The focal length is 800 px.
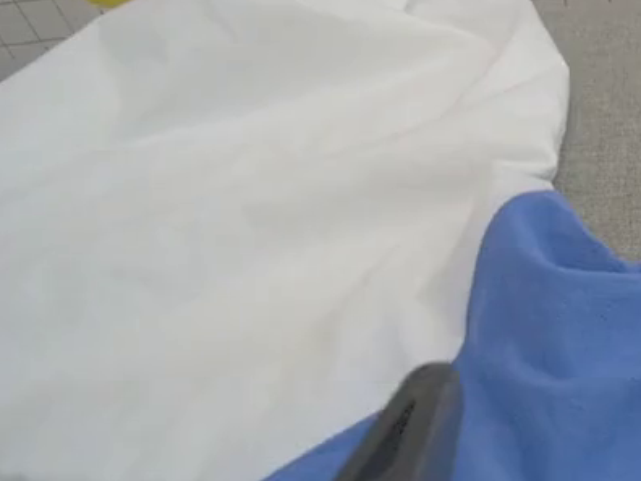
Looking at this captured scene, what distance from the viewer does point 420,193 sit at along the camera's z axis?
0.27 m

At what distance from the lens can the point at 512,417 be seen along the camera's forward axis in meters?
0.19

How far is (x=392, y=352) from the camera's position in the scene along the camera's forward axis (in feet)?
0.73

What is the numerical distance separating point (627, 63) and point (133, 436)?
0.23 m

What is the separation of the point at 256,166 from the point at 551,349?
0.15 meters

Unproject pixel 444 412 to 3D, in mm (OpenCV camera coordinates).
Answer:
(14, 20, 93)

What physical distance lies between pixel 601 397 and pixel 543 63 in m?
0.17

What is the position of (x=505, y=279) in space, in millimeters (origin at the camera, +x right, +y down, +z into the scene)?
(46, 10, 201)

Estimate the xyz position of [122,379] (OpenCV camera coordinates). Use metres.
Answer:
(-0.053, 0.040, 0.249)

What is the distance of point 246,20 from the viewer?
358mm

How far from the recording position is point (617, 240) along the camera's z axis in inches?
9.31

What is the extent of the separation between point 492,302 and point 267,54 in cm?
18.5

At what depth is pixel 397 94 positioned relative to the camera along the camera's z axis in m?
0.33

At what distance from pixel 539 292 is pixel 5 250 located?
7.48 inches

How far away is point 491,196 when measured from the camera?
24.7 centimetres

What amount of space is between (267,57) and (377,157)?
0.10 metres

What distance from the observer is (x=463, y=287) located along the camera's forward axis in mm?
228

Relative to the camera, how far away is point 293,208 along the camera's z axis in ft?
0.92
